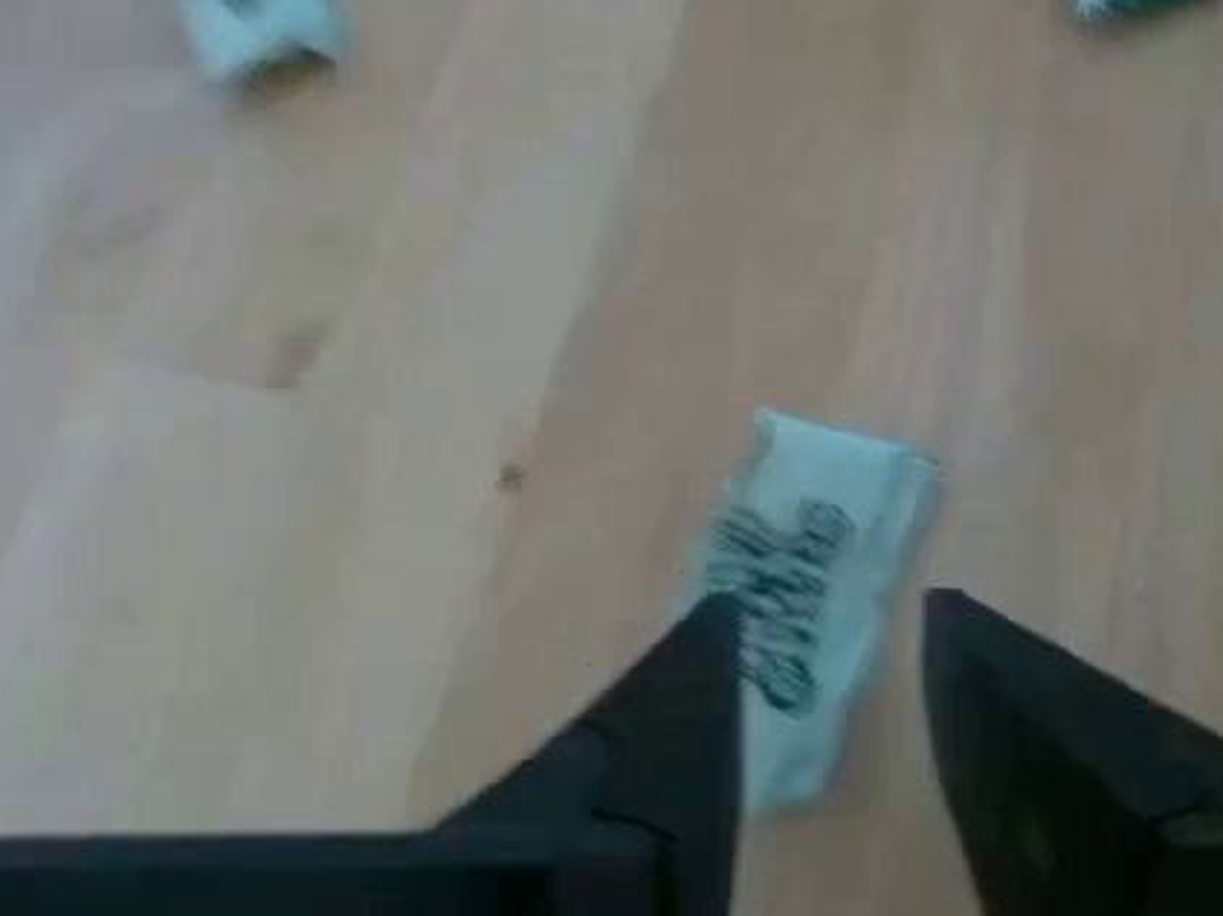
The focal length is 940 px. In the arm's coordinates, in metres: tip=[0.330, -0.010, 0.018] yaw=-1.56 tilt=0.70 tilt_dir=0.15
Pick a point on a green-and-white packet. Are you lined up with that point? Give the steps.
Green-and-white packet: at (804, 543)
Going straight down, the gripper lands at: (833, 655)
Gap right in the picture ≈ -0.004 m
Gap up in the picture ≈ 0.016 m
Picture right, in the arm's axes = (cos(yaw), sin(yaw)) = (cos(-1.56), sin(-1.56)) = (0.011, -1.000)
Picture up, in the arm's axes = (-sin(yaw), cos(yaw)) = (1.000, 0.011)
Move = gap right · picture right + gap up · picture up = -0.004 · (0.011, -1.000) + 0.016 · (1.000, 0.011) = (0.016, 0.004) m
Target = tip + move = (0.330, -0.010) + (0.016, 0.004) = (0.346, -0.006) m
Length of the move = √(0.016² + 0.004²) = 0.016 m
Lined up (within 0.02 m)? 0.016 < 0.02, so yes
